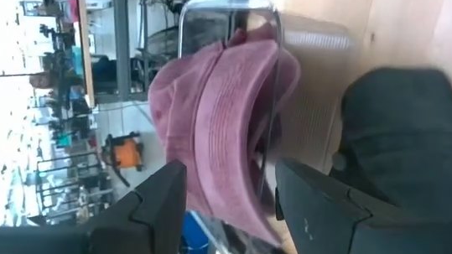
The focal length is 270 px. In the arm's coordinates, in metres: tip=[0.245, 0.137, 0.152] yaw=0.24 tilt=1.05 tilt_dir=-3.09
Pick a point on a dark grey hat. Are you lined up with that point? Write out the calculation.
Dark grey hat: pixel (402, 147)
Going straight down, the gripper lands at: (389, 127)
Error right in the image ≈ 0.010 m
Error up in the image ≈ -0.010 m
Image right, in the arm's axes = (cos(yaw), sin(yaw)) = (cos(0.24), sin(0.24)) = (0.971, 0.238)
Image up, in the arm's axes = (-sin(yaw), cos(yaw)) = (-0.238, 0.971)
Move = error right × image right + error up × image up = 0.010 × (0.971, 0.238) + (-0.010) × (-0.238, 0.971) = (0.012, -0.007) m
New position = tip + move = (0.245, 0.137) + (0.012, -0.007) = (0.257, 0.130) m
Distance to move = √(0.012² + (-0.007)²) = 0.014 m
Lined up (within 0.02 m)? 0.014 < 0.02, so yes
